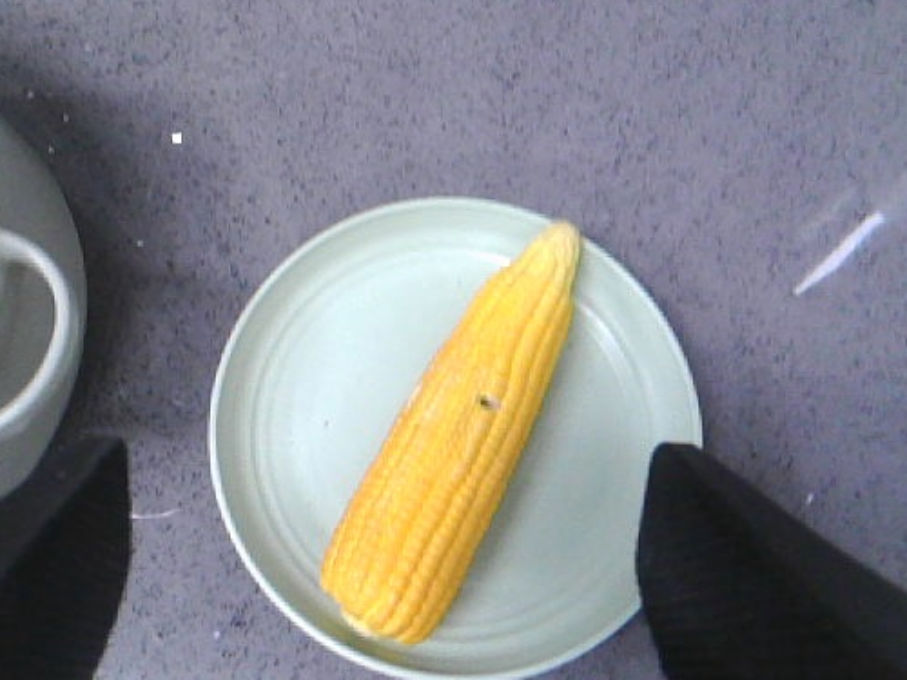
How far apart are the fingertips and the corn at (423,505)? I need it in centimeters. -> 21.3 cm.
Would the hand remain short of the white plate following a 10 cm forward move along its axis? (Y/N) -> Y.
In the photo, does the white plate appear to the left of the hand? (Y/N) -> Y.
